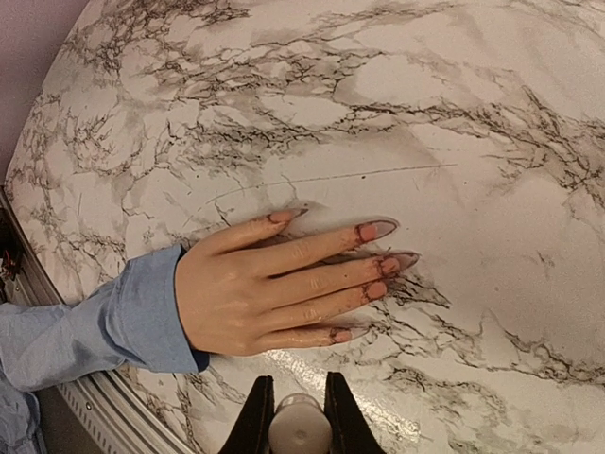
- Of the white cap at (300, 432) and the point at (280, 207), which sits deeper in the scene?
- The point at (280, 207), I'd say.
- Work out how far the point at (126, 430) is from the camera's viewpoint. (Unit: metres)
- 0.265 metres from the camera.
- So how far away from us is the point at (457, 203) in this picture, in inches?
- It's 7.2 inches away.
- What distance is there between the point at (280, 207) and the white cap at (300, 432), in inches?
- I get 7.0 inches.
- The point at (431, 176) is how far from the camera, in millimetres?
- Maybe 191 millimetres.
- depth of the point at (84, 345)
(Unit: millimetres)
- 235 millimetres.
